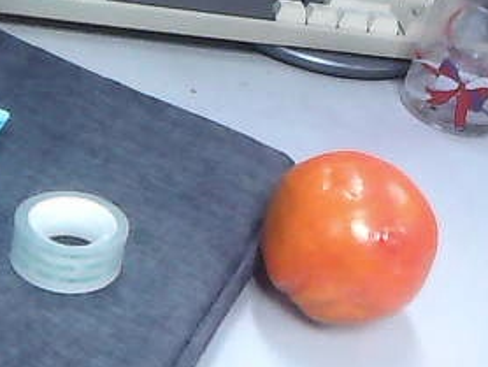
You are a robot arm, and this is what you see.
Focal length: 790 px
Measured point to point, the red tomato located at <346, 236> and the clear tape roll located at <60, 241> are 0.117 meters apart.
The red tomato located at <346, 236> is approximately 0.073 meters in width.
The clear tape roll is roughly 0.046 meters across.
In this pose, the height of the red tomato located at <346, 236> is 0.075 meters.
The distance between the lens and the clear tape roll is 0.328 meters.
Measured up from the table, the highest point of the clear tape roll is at 0.044 meters.
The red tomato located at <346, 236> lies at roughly 0.326 meters from the camera.
